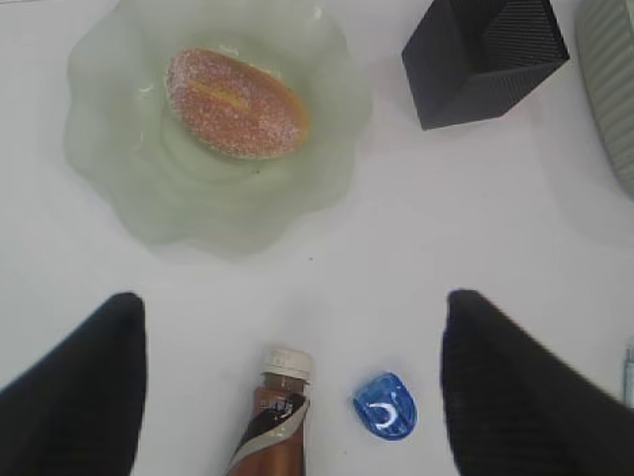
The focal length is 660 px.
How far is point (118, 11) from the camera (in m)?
0.485
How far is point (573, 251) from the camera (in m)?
0.525
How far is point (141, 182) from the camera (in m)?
0.485
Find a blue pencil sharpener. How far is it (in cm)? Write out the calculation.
Pixel: (386, 403)
Edges: (363, 424), (410, 393)
Size in pixels = √((410 - 363)² + (424 - 393)²) = 56 px
Actual size ≈ 3.8 cm
Distance = focal length × actual size / size in pixels = 660 × 3.8 / 56 = 44.8 cm
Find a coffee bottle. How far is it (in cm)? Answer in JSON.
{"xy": [272, 452], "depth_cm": 41.5}
